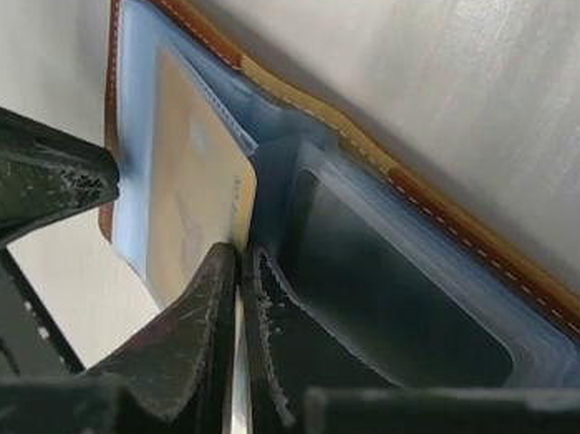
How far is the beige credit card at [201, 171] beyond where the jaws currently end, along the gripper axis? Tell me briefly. Roughly 1.7cm ahead of the tips.
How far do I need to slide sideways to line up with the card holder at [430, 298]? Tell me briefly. 3.4cm to the right, approximately.
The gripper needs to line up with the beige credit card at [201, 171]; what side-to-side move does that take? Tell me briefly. That's 1.0cm to the left.
